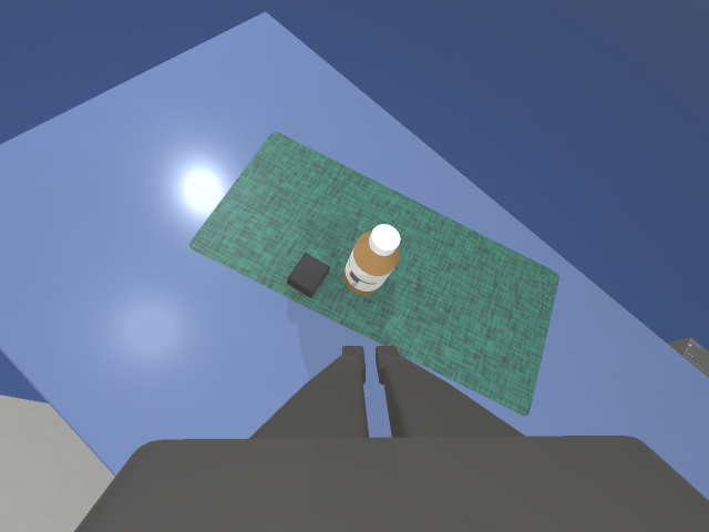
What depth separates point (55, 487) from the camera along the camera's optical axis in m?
0.737

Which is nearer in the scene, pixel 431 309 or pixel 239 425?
pixel 239 425

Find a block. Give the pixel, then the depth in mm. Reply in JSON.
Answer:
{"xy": [308, 275], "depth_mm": 469}

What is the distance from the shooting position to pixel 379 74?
1.861 meters

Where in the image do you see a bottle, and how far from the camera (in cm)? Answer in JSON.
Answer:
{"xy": [372, 259], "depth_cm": 42.1}

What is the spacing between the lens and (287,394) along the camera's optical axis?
0.435 m

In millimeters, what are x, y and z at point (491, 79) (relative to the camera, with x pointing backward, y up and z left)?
(-2006, 927, -679)

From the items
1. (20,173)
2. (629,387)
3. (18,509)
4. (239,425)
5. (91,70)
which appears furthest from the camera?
(91,70)

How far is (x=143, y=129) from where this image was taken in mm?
528

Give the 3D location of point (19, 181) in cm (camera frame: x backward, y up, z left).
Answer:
(-46.7, 9.8, 38.8)

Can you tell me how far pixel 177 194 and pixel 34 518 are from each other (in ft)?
1.808

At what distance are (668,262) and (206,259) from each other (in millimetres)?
2010

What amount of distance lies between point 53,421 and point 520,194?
1771 millimetres

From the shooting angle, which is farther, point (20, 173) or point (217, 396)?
point (20, 173)

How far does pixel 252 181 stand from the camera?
1.735ft

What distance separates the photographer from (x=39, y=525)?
1.986 ft

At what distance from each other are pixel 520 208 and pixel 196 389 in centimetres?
160.0

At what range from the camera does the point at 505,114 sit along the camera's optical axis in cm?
192.6

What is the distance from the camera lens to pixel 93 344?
416 millimetres
